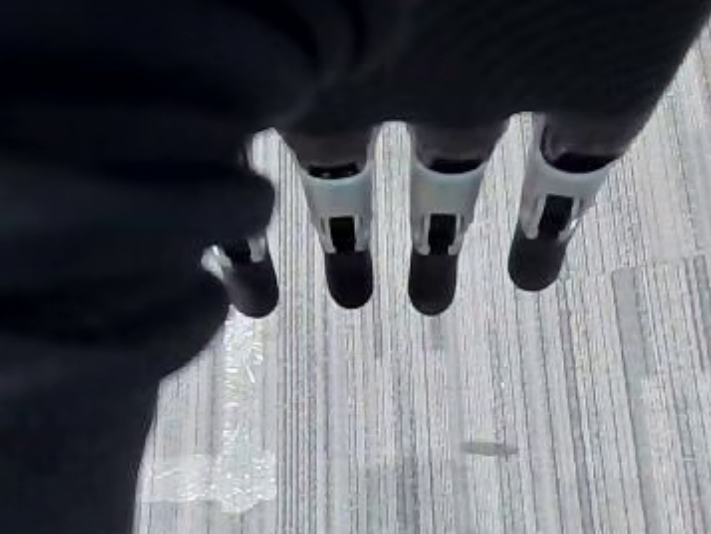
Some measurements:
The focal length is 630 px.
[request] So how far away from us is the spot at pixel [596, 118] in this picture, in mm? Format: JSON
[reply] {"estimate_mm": 101}
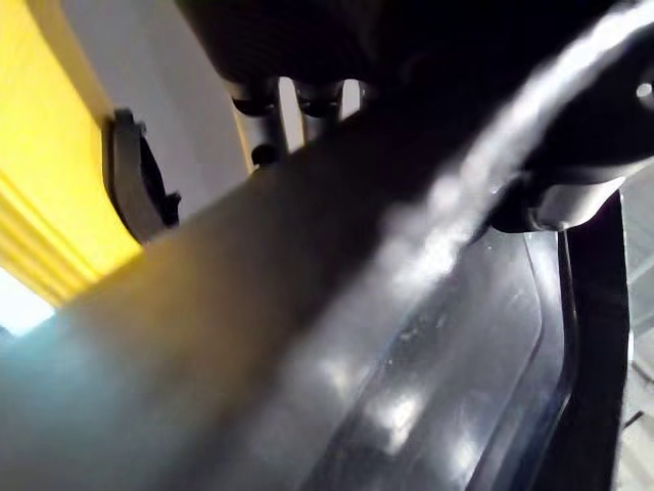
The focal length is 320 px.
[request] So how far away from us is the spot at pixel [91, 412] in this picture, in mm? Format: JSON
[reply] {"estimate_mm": 41}
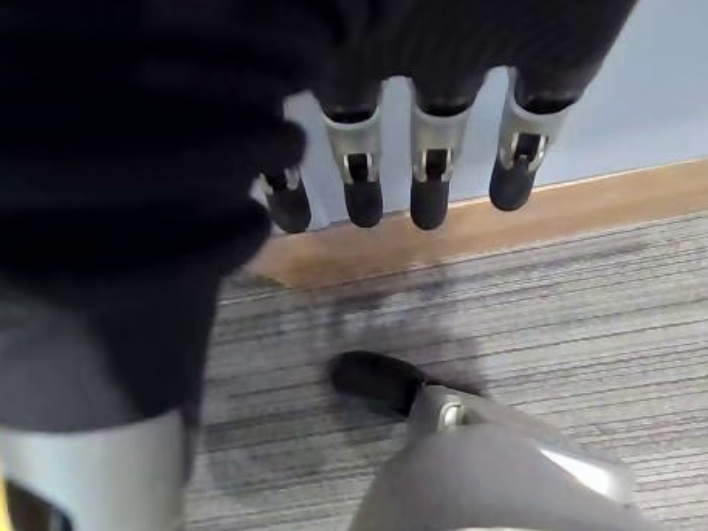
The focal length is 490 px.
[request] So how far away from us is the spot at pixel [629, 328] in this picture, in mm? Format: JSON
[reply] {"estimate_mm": 528}
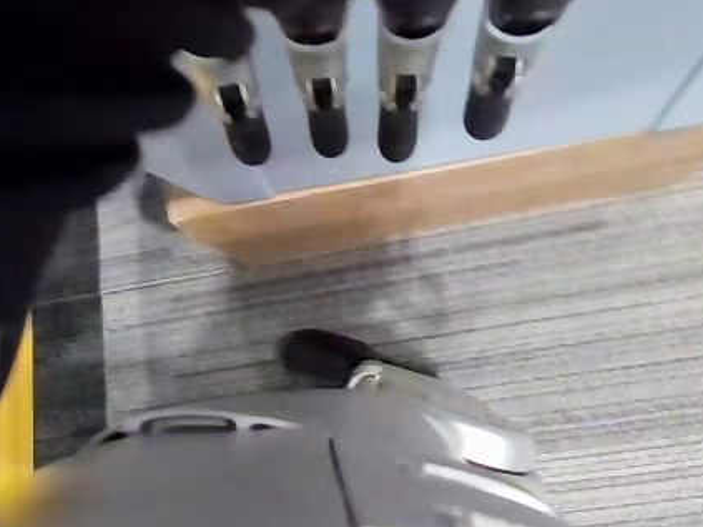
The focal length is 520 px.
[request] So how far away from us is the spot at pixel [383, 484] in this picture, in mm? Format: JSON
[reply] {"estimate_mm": 124}
